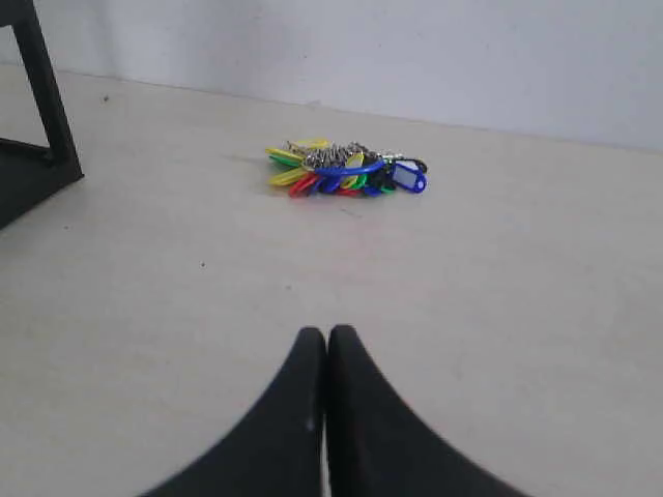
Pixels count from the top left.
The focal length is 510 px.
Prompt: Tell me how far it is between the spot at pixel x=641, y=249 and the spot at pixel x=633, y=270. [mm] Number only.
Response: 37

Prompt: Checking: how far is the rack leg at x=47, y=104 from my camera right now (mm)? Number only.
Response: 478

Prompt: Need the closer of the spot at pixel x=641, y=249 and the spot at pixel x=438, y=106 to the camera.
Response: spot at pixel x=641, y=249

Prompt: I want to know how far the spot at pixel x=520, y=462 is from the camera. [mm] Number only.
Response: 286

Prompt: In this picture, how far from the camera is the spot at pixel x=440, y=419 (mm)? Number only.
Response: 306

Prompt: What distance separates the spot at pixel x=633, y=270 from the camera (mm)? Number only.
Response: 428

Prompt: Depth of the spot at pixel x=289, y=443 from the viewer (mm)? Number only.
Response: 71

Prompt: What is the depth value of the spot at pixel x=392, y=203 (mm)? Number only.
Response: 505

